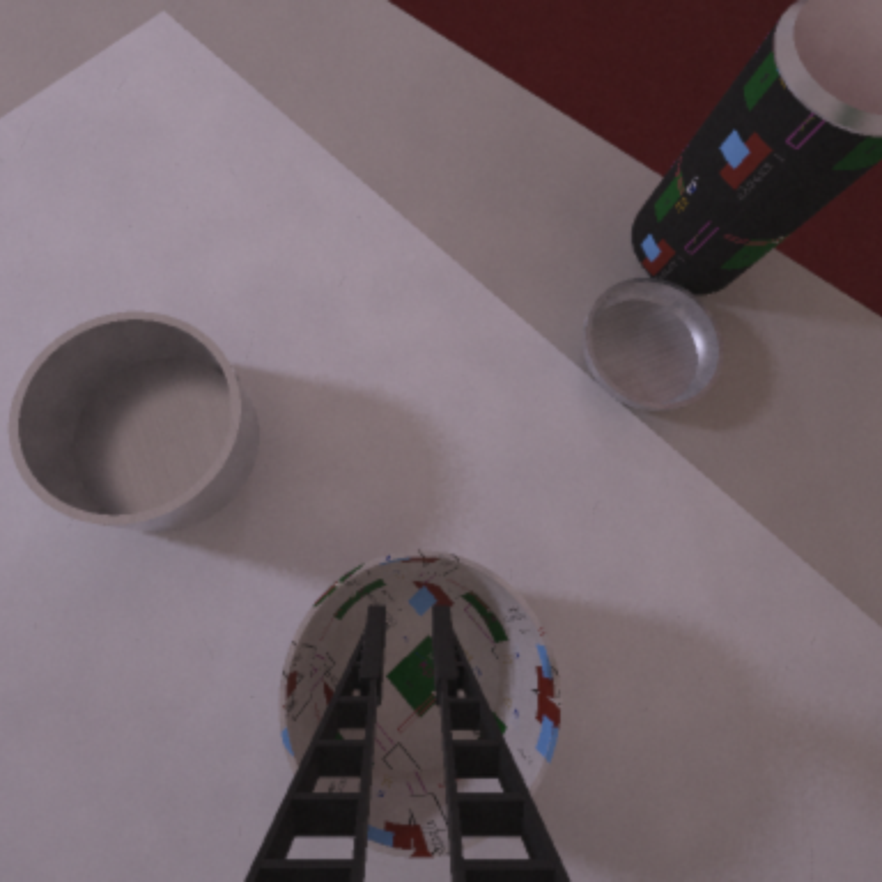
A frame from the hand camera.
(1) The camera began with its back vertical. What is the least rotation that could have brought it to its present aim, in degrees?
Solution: 74 degrees.
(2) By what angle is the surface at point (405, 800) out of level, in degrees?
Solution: 77 degrees.
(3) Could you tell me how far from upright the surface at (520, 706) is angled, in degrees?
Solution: 13 degrees.
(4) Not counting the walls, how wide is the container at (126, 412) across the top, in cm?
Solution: 8.4 cm.
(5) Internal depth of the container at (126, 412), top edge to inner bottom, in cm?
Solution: 4.0 cm.
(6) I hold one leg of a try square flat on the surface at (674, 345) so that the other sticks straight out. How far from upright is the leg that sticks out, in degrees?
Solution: 0 degrees.
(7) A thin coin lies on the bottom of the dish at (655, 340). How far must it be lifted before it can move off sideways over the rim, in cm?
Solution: 1.2 cm.
